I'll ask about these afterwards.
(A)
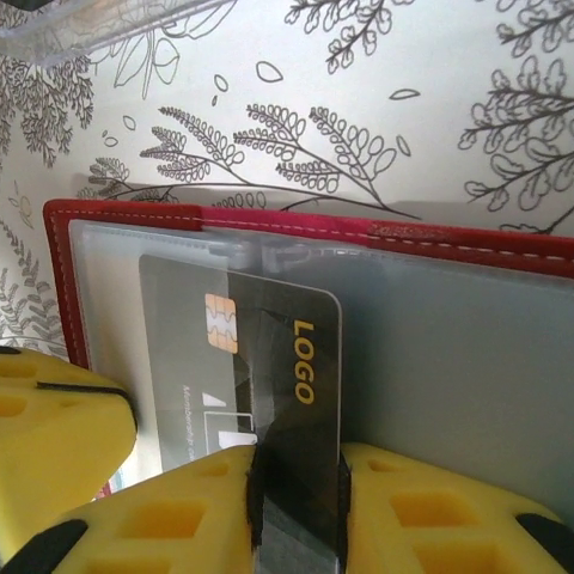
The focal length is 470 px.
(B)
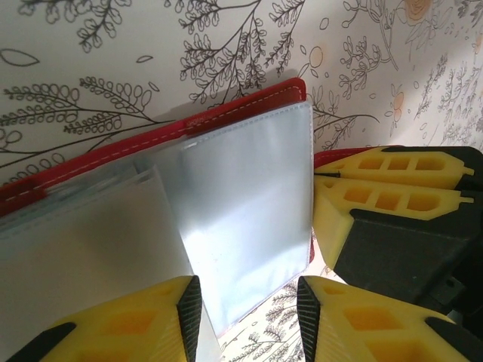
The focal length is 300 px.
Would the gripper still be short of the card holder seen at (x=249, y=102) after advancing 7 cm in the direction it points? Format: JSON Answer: {"result": false}
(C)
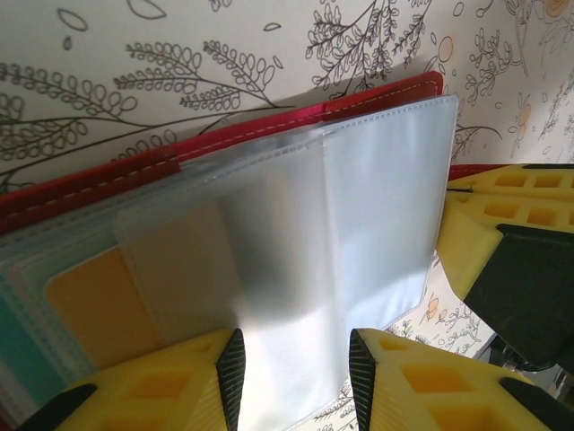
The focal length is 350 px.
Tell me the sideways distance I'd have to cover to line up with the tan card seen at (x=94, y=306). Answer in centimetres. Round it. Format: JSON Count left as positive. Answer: {"left_cm": 4}
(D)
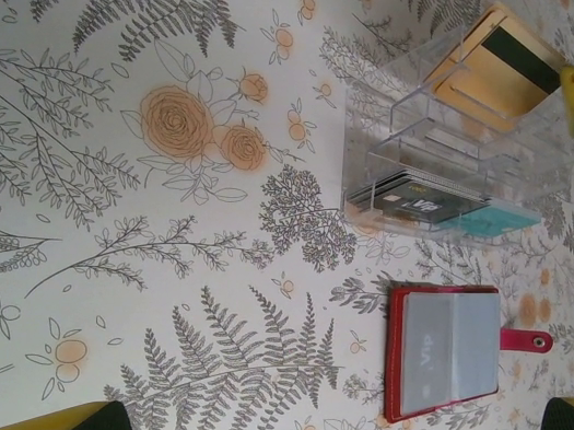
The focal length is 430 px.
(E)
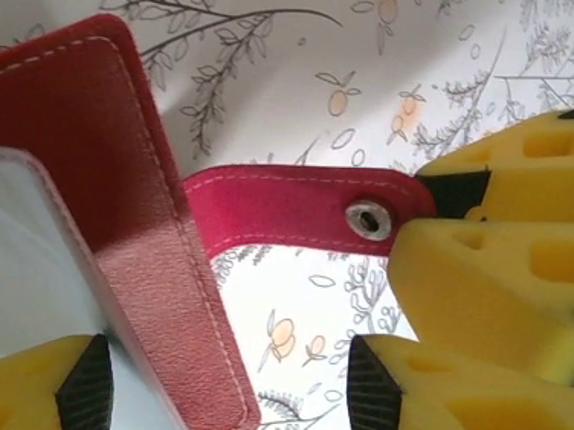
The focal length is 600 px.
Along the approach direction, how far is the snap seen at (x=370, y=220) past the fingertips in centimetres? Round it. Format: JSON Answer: {"result_cm": 3}
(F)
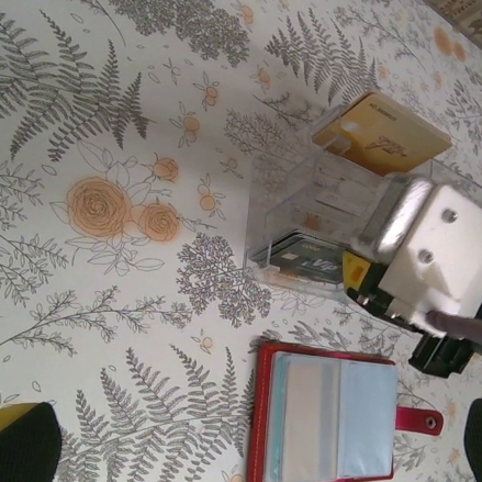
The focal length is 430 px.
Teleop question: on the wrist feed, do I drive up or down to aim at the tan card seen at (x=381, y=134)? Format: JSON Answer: {"result": "up"}
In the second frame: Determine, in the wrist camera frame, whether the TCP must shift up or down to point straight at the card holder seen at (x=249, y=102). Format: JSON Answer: {"result": "up"}
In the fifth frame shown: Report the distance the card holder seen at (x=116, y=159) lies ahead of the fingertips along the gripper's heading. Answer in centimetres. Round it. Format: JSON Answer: {"result_cm": 3}
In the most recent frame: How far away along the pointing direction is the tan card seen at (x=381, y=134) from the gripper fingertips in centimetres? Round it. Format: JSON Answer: {"result_cm": 22}
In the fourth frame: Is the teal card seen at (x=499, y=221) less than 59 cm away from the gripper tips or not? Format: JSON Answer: {"result": true}
